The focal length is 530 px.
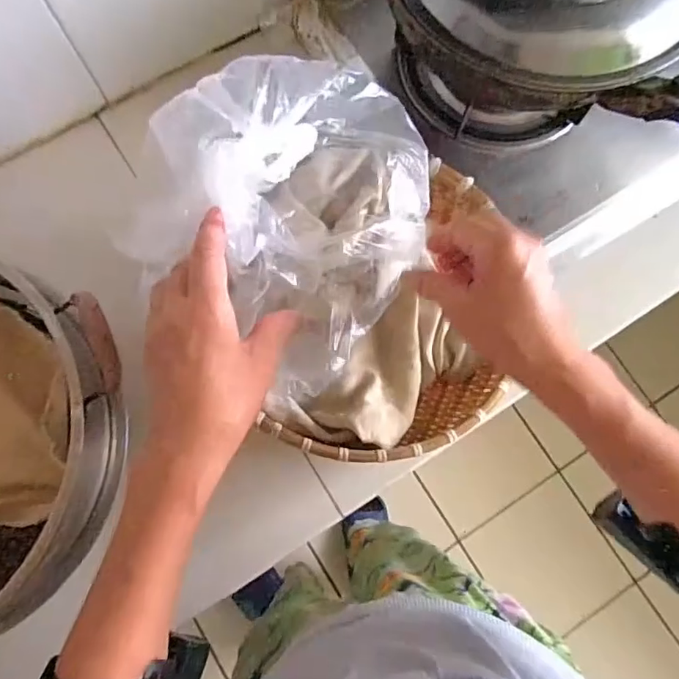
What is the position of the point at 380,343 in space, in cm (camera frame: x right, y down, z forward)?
(3.6, 0.4, 46.9)

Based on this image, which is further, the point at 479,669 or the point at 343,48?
the point at 343,48

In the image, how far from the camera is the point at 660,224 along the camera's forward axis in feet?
1.95

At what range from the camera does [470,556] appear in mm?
1311

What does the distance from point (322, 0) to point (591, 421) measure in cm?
57.4

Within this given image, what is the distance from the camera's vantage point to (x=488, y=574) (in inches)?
51.95

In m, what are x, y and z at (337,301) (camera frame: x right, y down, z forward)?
(-0.001, -0.030, 0.425)

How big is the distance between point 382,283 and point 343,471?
20.9cm

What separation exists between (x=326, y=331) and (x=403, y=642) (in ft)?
0.76

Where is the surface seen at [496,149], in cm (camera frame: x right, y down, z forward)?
(18.2, -22.1, 61.4)

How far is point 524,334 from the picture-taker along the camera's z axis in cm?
32.0

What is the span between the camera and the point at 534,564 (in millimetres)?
1275

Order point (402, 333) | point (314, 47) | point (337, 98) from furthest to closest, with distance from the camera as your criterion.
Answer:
point (314, 47)
point (402, 333)
point (337, 98)

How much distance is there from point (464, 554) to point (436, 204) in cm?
104.3

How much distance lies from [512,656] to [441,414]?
0.659 ft

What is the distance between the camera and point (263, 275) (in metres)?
0.40

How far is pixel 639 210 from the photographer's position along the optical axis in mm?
602

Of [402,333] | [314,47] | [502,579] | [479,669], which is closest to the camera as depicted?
[479,669]

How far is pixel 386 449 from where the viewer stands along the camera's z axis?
430mm

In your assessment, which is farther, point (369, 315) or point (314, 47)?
point (314, 47)

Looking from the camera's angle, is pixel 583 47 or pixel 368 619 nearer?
pixel 368 619

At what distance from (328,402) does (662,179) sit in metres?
0.48

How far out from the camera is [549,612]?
1.24 m
